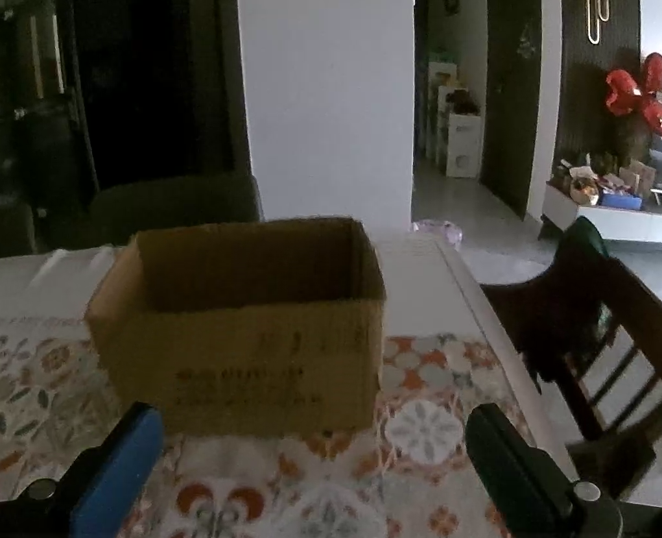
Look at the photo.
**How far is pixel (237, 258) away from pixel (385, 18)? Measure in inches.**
approximately 46.6 inches

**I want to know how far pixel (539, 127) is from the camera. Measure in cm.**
approximately 228.5 centimetres

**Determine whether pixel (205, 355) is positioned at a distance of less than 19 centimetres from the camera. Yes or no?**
no

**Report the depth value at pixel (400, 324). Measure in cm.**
approximately 49.2 centimetres

